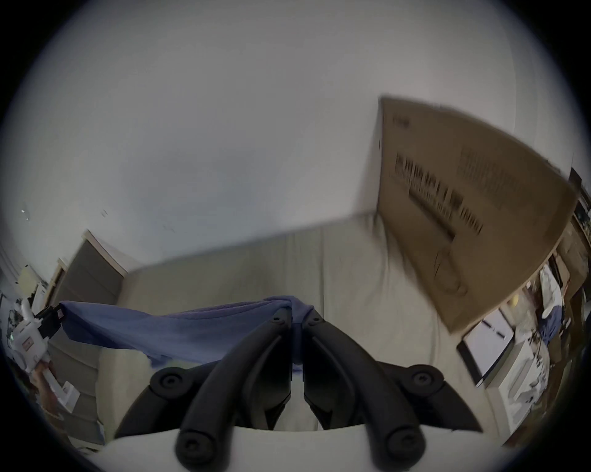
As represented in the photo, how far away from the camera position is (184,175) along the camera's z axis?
526 millimetres

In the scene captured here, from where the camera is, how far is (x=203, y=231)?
0.704 m

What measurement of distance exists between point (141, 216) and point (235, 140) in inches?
21.69

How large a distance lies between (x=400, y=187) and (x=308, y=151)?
34.1 centimetres

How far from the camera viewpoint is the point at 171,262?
0.719m

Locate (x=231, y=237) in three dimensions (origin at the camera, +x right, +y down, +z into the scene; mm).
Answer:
(-283, 3, 752)

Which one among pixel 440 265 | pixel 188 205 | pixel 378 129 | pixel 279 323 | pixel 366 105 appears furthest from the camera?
pixel 188 205

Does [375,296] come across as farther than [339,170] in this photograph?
No

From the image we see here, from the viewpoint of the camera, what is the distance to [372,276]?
51.0cm

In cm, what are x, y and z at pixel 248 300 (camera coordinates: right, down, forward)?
(-14.9, 20.4, 52.5)

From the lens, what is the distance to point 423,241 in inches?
17.96

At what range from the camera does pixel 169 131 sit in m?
0.408

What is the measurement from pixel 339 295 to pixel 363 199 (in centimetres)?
44.8

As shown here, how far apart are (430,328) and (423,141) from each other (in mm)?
511

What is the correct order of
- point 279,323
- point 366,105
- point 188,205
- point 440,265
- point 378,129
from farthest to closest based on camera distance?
1. point 188,205
2. point 378,129
3. point 366,105
4. point 440,265
5. point 279,323

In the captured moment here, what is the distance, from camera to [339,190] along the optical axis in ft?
2.240

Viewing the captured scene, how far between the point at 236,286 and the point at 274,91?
644mm

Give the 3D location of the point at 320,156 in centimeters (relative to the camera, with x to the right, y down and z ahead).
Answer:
(9.0, -28.2, 57.4)

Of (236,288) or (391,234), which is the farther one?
(391,234)

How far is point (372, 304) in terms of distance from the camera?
446mm

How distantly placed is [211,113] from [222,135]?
0.268 feet

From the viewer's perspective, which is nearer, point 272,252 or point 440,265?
point 440,265

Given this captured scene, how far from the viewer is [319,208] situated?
727mm
